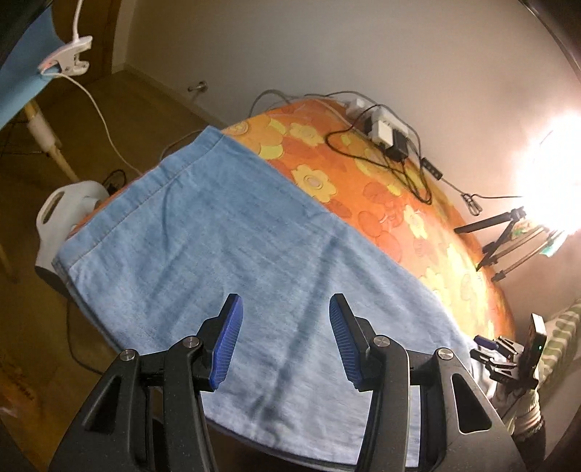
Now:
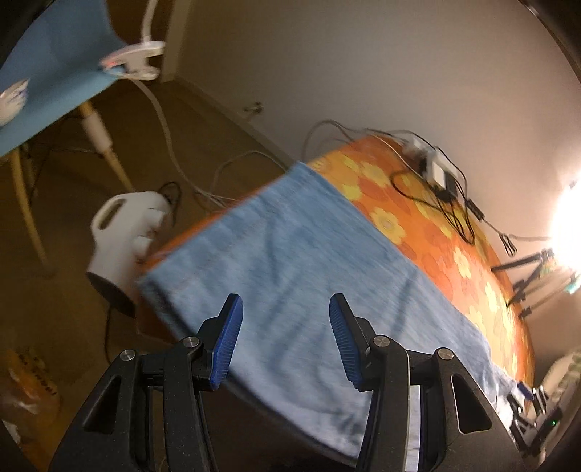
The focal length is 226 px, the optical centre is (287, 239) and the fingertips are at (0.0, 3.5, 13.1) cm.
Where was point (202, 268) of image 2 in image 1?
[100, 241]
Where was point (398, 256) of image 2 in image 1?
[321, 213]
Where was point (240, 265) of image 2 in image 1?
[134, 234]
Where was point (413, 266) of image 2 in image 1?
[342, 223]
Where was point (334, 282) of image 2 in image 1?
[234, 244]
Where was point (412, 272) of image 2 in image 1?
[340, 229]
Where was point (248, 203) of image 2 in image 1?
[149, 174]
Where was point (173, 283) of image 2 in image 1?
[72, 258]
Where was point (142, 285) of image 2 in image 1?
[54, 263]
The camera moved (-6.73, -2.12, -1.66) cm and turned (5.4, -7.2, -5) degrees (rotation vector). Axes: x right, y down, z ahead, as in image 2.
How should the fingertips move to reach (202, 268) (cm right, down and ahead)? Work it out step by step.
Match in image 1: (100, 241)
Lens distortion: too large to triangulate
Estimated depth ≈ 17.1 cm
Right of the camera ≈ -6.8 cm
Down from the camera ≈ 2.3 cm
From the fingertips = (right, down, depth) - fingertips = (-6.8, 2.3, 17.1) - (0.0, 3.5, 13.1) = (-6.8, -1.2, 4.0) cm
Would closing now pinch that exact spot? no
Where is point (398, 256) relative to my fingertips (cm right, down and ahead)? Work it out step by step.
Match in image 1: (321, 213)
Lens distortion: too large to triangulate
Estimated depth ≈ 25.4 cm
Right of the camera ≈ 13.7 cm
Down from the camera ≈ 2.1 cm
From the fingertips = (right, down, depth) - fingertips = (13.7, 2.1, 25.4) - (0.0, 3.5, 13.1) = (13.7, -1.4, 12.3) cm
Would closing now pinch that exact spot? no
